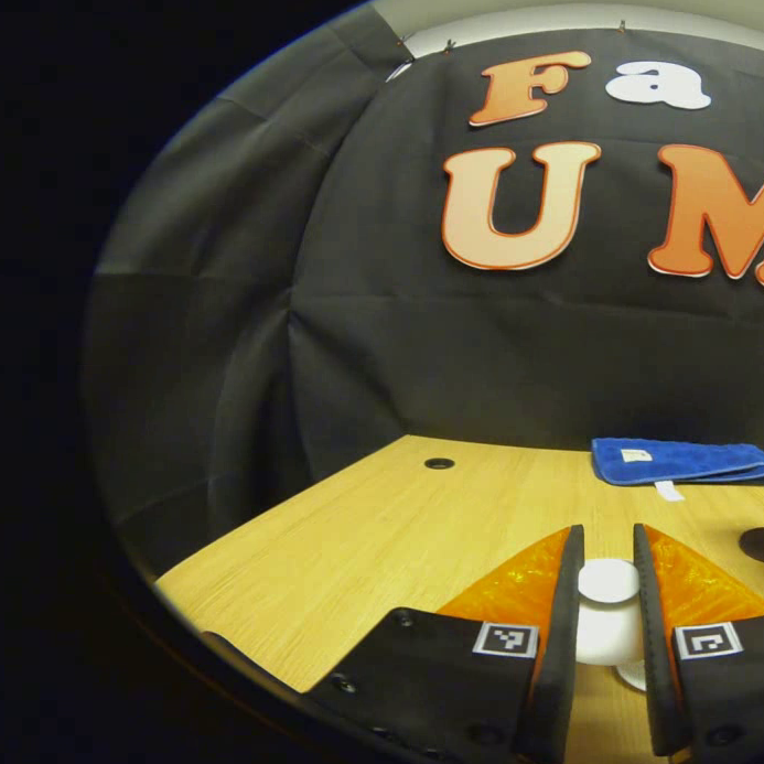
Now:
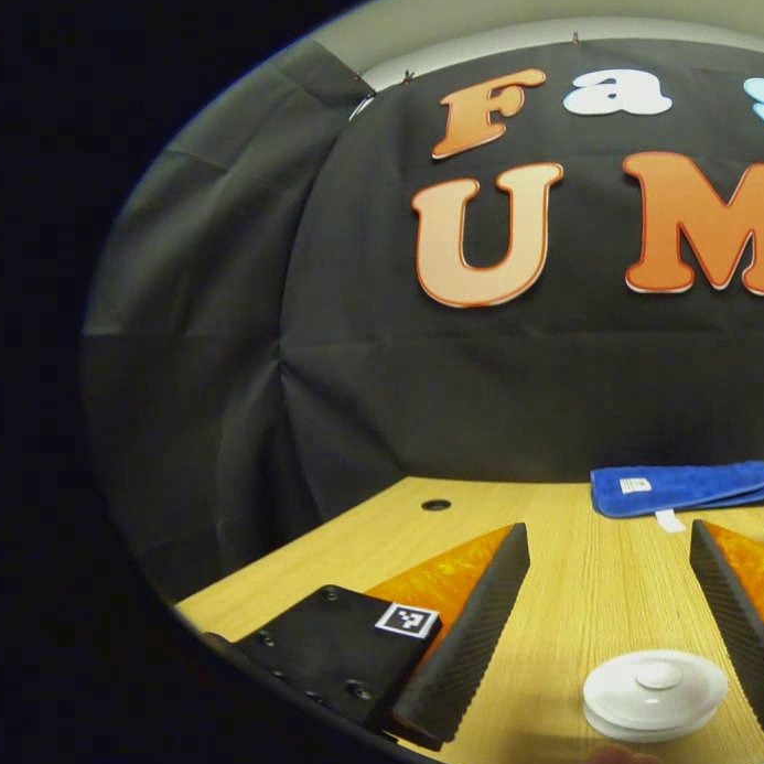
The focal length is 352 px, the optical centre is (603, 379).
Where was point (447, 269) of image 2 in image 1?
[473, 232]
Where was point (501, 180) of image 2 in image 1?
[537, 153]
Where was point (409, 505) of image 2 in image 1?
[412, 462]
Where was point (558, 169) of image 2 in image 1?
[595, 149]
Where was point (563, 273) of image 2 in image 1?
[589, 248]
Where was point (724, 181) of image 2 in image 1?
[751, 180]
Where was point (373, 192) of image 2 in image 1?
[404, 152]
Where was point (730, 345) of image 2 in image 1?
[737, 332]
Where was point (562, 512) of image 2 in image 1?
[565, 476]
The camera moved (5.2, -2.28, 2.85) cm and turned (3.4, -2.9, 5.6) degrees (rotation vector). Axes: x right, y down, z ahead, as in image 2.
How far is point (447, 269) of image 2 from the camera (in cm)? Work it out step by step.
In image 1: (473, 232)
Lens distortion: too large to triangulate
Depth by eye ≈ 60.3 cm
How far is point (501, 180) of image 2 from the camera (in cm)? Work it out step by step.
In image 1: (537, 153)
Lens distortion: too large to triangulate
Depth by eye ≈ 56.9 cm
